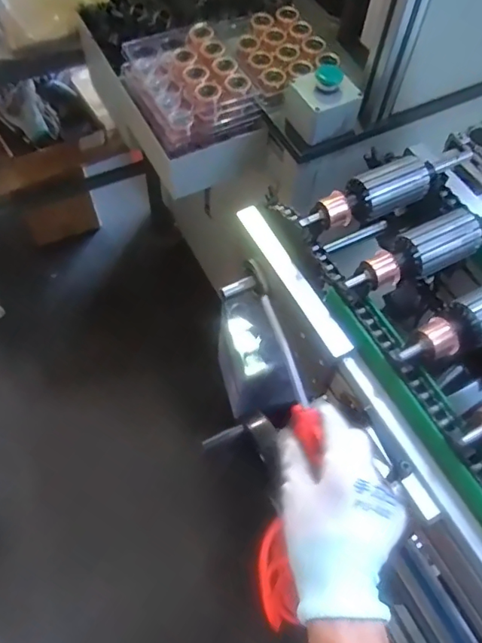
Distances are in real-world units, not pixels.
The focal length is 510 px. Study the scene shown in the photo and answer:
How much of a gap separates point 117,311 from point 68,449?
43.7 centimetres

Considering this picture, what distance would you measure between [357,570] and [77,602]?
1.123 metres

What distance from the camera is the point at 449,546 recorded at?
511 mm

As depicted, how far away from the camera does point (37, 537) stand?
1285mm

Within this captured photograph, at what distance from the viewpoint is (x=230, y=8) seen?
2.881 ft

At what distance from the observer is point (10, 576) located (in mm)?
1230

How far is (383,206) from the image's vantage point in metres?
0.593

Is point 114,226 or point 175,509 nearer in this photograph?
point 175,509

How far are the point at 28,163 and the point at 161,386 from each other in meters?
0.677

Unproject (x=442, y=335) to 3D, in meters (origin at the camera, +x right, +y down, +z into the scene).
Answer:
(0.197, 0.014, 0.500)

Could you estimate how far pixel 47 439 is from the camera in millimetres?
1418

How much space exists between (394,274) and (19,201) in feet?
3.736

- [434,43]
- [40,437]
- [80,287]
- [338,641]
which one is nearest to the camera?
[338,641]

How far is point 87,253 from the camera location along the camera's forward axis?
162.9 centimetres

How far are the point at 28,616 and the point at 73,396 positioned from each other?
56.7 cm

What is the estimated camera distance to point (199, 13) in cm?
86.1

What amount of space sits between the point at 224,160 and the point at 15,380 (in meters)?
1.013

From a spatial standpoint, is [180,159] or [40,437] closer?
[180,159]

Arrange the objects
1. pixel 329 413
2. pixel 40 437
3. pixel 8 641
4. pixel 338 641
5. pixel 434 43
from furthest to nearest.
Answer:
pixel 40 437 > pixel 8 641 > pixel 434 43 > pixel 329 413 > pixel 338 641

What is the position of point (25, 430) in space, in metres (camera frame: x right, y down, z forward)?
(-0.622, 0.315, 1.427)

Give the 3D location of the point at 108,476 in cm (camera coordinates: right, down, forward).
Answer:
(-36.4, 42.5, 136.3)

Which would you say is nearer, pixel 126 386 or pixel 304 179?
pixel 304 179

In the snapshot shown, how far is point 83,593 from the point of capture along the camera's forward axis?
1.228 m
